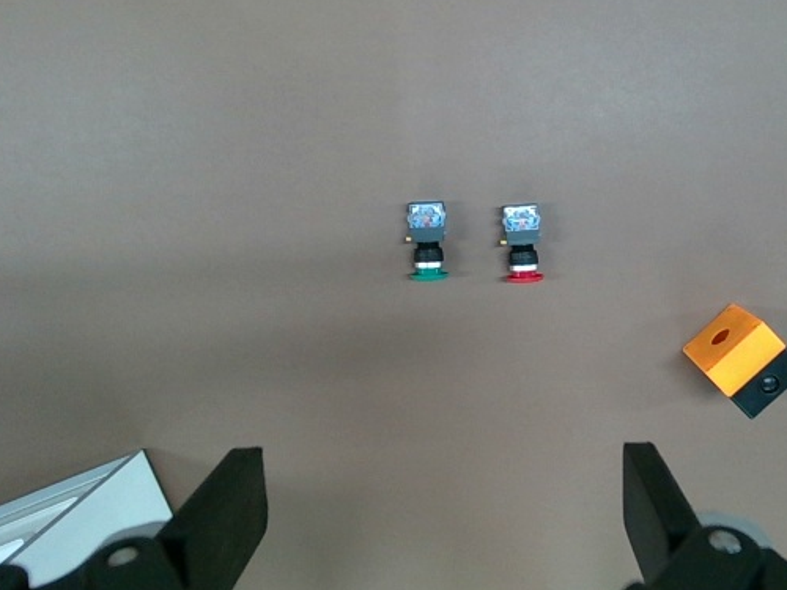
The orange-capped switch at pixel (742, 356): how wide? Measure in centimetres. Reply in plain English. To fit around the orange-capped switch at pixel (742, 356), the fingers should spread 9 cm.
